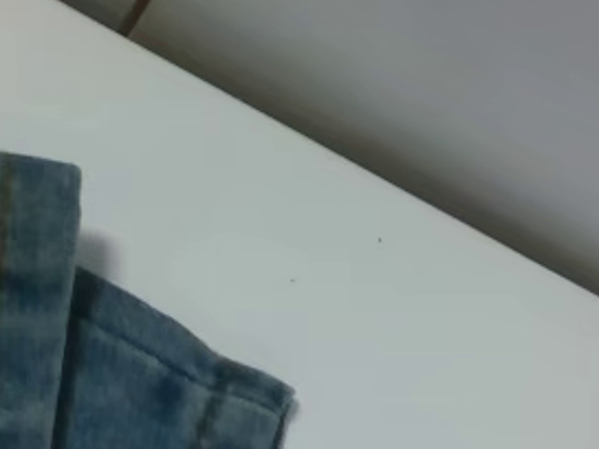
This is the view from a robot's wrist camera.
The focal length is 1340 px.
(1) How much distance lies between the spot at x=324, y=89 and the spot at x=393, y=86, point to point in cm?
Solution: Approx. 1.9 centimeters.
(2) Depth to the spot at x=393, y=86, please. I need it in cm.
Solution: Approx. 32.3 centimeters.
(3) The spot at x=300, y=434 closer than 15 centimeters to the lens? Answer yes or no.
Solution: No.
(4) Estimate depth: the spot at x=122, y=38. I need it in cm.
Solution: Approx. 31.3 centimeters.
(5) How far does the camera sit from the spot at x=291, y=223 in cm?
Solution: Approx. 31.4 centimeters.
(6) Find the distance between the spot at x=139, y=34 and the camera. I need it in cm.
Solution: Approx. 33.3 centimeters.
(7) For this image, is the spot at x=324, y=89 less than 20 centimeters away from the camera? Answer yes or no.
Solution: No.
(8) How much distance lies between the spot at x=139, y=34 and the spot at x=300, y=434, point to point in cm?
Solution: Approx. 10.8 centimeters.
